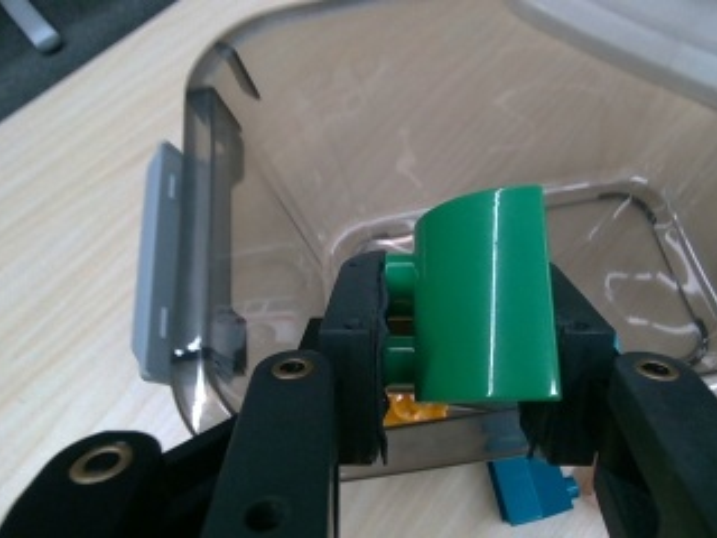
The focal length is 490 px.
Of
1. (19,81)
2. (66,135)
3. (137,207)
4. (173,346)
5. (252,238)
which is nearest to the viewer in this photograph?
(173,346)

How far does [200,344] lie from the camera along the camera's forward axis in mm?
130

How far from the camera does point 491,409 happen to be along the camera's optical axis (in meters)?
0.11

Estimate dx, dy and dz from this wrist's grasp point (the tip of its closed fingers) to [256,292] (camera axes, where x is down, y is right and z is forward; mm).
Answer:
(0, -55, 59)

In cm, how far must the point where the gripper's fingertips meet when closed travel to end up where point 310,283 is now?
13.7

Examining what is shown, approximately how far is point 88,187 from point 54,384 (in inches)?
5.20

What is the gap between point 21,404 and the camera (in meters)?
0.28

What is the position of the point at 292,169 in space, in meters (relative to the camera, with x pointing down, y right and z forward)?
(-0.047, -0.031, 0.234)

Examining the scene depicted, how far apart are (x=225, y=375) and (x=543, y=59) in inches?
11.94

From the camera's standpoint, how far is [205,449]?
0.07 meters

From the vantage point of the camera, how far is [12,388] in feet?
0.92

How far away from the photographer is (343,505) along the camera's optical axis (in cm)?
22.4

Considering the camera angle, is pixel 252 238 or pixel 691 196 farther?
pixel 691 196

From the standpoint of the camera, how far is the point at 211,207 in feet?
0.50

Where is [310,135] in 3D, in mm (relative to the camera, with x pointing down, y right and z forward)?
(-63, -22, 231)

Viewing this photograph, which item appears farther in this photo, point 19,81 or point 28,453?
point 19,81

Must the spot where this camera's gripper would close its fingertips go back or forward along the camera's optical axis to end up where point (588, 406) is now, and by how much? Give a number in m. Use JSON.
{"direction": "back", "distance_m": 0.038}

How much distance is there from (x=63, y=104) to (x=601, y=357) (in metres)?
0.42

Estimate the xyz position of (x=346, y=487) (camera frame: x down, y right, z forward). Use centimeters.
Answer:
(10.2, -0.5, 22.7)

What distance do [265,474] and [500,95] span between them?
1.027ft

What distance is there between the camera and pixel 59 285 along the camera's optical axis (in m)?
0.31

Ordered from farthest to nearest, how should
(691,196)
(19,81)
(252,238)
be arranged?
(19,81) > (691,196) > (252,238)

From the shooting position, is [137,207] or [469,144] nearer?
[469,144]

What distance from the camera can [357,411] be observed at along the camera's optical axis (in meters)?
0.08

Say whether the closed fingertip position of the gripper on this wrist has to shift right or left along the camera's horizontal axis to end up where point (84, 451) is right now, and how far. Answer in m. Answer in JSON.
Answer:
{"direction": "left", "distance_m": 0.053}

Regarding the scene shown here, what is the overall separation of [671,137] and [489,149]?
111 millimetres

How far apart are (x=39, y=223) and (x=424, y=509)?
11.60 inches
